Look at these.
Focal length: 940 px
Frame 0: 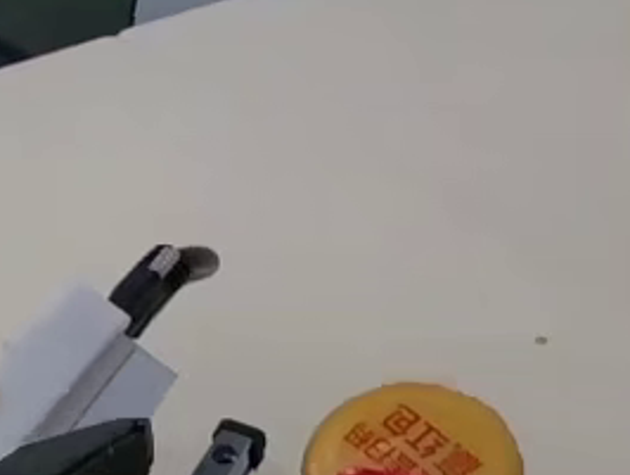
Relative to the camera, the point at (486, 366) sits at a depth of fifteen inches.
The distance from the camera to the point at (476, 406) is five inches.
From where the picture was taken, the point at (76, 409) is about seven inches away.
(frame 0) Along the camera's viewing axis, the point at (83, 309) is seven inches out.
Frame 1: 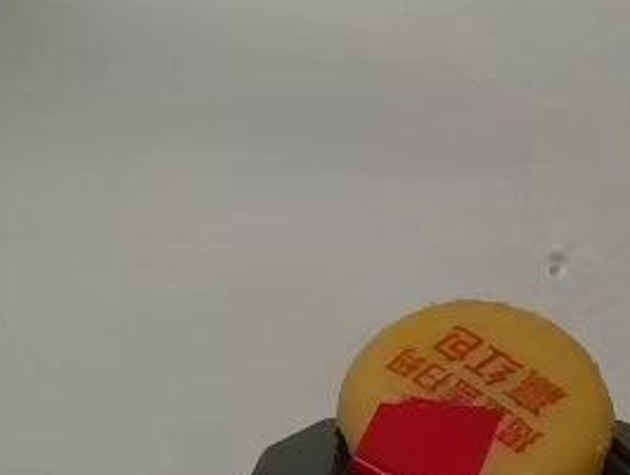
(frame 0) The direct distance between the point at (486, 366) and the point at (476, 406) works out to ten inches.
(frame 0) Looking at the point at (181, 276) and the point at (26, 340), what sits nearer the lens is the point at (26, 340).
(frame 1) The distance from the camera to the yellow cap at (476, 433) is three inches.
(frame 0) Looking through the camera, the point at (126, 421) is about four inches away.
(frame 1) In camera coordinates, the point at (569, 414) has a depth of three inches.
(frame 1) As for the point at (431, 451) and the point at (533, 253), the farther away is the point at (533, 253).
